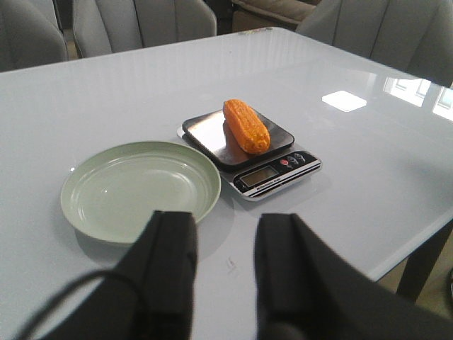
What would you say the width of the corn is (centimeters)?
About 4.2 centimeters.

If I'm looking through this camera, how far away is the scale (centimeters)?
About 47.5 centimeters.

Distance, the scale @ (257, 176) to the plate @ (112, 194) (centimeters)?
About 19.4 centimeters.

